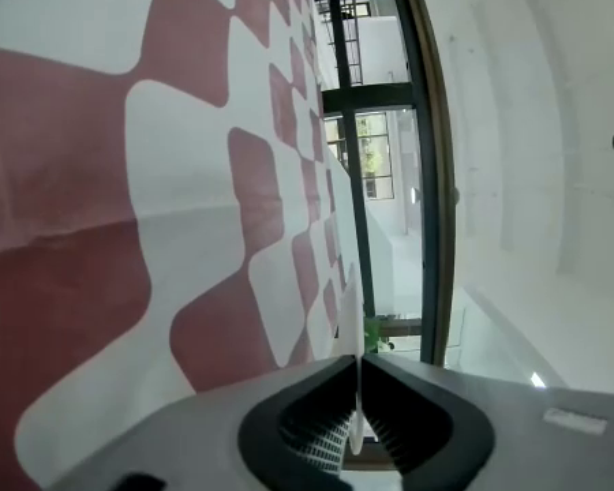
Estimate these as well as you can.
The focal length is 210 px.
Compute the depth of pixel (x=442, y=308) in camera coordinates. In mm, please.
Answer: approximately 511 mm
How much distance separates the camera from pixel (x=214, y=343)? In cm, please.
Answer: approximately 10.1 cm
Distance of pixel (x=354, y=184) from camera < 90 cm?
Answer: yep
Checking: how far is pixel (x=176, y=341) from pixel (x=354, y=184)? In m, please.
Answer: approximately 0.523 m
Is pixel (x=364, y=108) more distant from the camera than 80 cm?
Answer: nope
